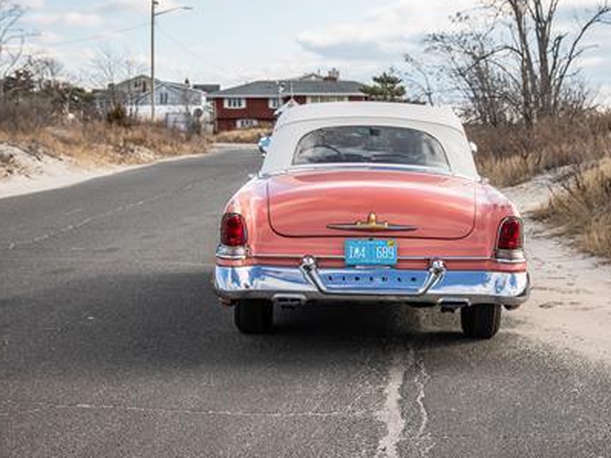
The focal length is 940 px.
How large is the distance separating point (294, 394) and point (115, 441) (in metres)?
1.06

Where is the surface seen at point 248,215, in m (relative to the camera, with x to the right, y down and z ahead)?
(-0.34, -0.08, 5.72)

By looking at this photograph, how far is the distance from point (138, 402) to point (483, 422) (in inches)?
69.3

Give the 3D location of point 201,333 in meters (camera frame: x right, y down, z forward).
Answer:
(-0.71, 0.71, 6.51)

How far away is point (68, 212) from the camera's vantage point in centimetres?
1545

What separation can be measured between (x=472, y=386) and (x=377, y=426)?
0.87m

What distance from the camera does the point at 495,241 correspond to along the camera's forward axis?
5578 millimetres

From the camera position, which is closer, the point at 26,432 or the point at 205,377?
the point at 26,432

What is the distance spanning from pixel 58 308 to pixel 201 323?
137cm

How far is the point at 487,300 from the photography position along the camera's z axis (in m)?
5.58

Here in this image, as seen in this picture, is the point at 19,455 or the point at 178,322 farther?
the point at 178,322

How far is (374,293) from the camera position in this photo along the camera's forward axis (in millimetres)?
5512

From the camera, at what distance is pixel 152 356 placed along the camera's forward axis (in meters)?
5.91

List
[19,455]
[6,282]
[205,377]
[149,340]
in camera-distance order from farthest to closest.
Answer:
[6,282], [149,340], [205,377], [19,455]

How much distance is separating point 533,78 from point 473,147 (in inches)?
653

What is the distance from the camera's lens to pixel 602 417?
14.8 ft

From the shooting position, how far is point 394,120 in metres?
6.93

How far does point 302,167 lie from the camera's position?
21.3ft

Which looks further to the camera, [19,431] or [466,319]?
[466,319]

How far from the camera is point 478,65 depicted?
22.8 meters

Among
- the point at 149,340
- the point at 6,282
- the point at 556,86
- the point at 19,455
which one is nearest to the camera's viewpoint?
the point at 19,455

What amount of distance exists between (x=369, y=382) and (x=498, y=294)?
980 mm

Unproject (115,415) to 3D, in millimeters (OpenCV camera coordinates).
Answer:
(-923, 911, 4699)
